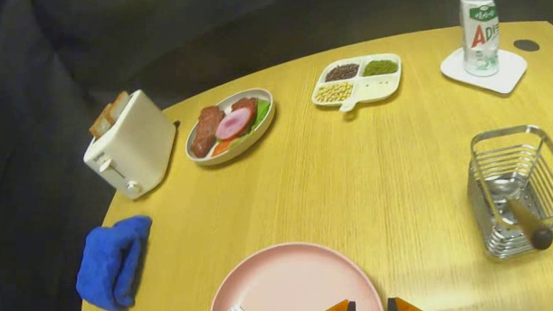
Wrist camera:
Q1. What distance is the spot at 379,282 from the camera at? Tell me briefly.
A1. The distance from the camera to the spot at 379,282 is 24.8 cm.

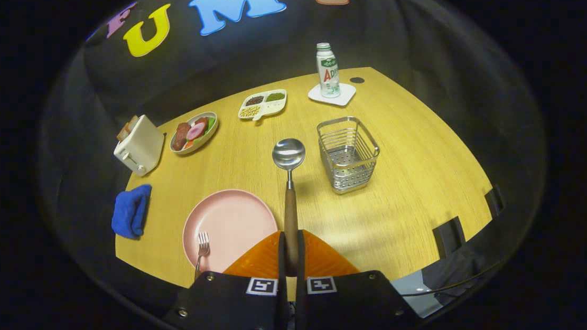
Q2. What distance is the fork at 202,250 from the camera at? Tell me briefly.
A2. The distance from the camera to the fork at 202,250 is 24.8 cm.

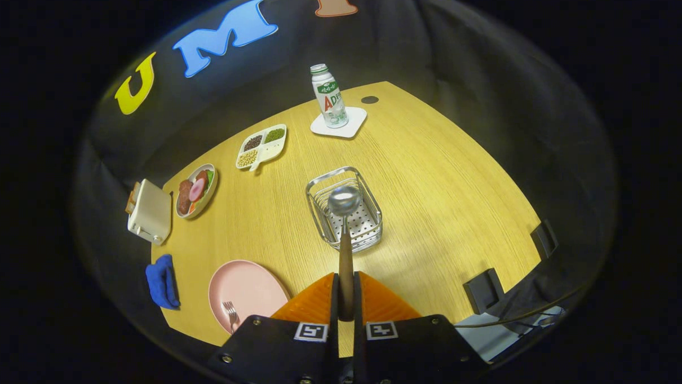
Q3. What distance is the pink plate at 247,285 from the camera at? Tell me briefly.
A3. The distance from the camera to the pink plate at 247,285 is 25.5 cm.

